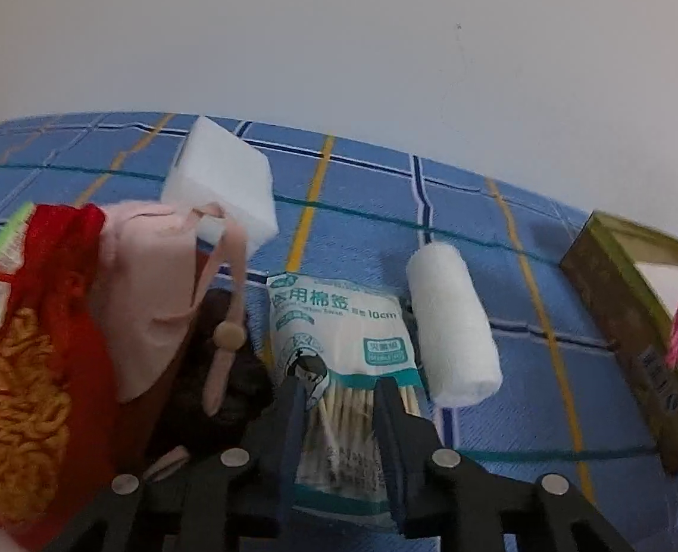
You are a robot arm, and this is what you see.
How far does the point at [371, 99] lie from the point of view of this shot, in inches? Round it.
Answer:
12
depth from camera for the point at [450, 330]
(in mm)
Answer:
157
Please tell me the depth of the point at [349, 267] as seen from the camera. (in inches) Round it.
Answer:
9
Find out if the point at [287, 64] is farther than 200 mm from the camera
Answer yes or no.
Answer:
yes
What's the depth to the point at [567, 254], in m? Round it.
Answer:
0.26
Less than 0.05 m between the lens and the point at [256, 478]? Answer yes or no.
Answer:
no
